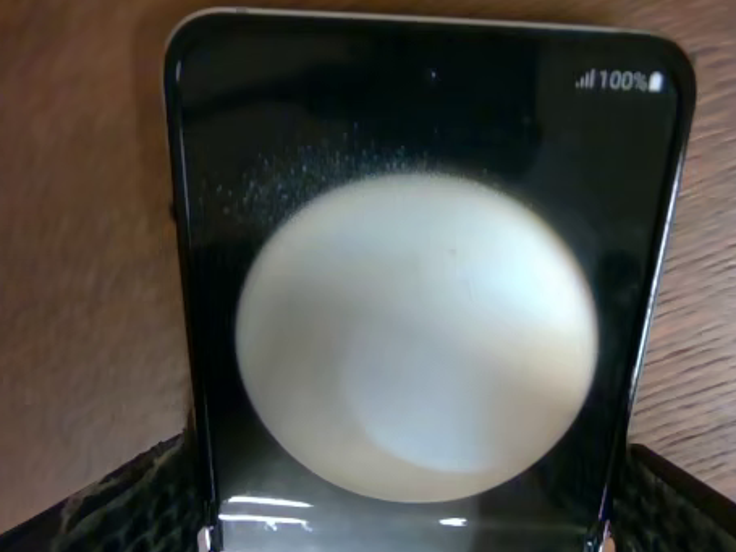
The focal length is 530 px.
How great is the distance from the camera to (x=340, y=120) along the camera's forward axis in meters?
0.074

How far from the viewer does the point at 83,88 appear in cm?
8.2

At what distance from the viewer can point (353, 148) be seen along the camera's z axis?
0.075 m

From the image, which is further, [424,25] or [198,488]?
[198,488]

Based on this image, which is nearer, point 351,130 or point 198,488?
point 351,130

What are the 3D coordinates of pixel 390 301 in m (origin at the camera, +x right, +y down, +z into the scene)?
(0.003, 0.004, 0.077)

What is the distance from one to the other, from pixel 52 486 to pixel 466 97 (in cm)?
10.3

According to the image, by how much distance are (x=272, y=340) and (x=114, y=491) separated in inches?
1.14

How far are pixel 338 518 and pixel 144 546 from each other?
3.1 cm

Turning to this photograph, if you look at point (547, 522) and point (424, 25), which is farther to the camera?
point (547, 522)

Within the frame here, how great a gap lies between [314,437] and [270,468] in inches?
0.45

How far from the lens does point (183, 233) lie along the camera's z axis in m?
0.082

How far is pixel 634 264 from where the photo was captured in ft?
0.247

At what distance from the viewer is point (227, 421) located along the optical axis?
0.295ft

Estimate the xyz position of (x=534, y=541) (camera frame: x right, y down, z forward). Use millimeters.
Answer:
(30, 47, 90)

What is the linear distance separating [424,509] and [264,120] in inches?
2.68

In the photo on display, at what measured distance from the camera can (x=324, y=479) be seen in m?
0.091

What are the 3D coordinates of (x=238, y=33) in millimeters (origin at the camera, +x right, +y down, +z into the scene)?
(-17, -32, 72)

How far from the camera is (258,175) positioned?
78 millimetres

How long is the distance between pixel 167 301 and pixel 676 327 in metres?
0.085

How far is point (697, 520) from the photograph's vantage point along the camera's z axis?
6.7 cm
